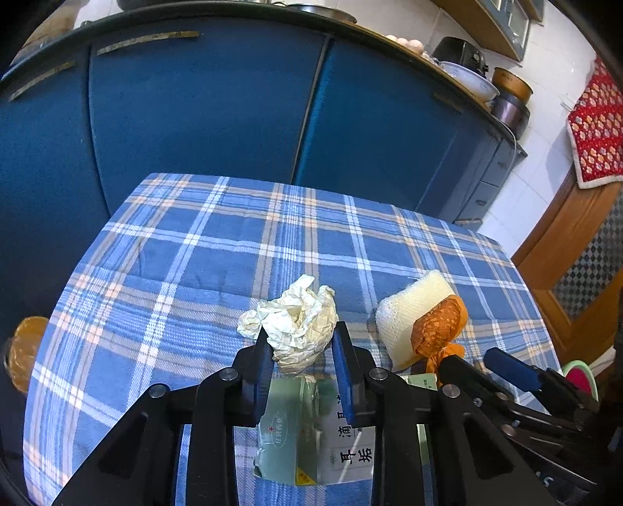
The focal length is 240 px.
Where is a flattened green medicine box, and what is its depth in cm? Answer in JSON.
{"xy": [311, 432], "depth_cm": 9.2}
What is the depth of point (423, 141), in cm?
51.4
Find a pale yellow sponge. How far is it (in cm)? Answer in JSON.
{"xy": [416, 304], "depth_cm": 16.0}
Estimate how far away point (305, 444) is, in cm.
8.7
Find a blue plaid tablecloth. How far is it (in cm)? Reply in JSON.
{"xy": [218, 249], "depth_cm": 18.8}
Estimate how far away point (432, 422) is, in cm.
6.0
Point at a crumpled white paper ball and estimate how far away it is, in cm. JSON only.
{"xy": [297, 323], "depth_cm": 10.2}
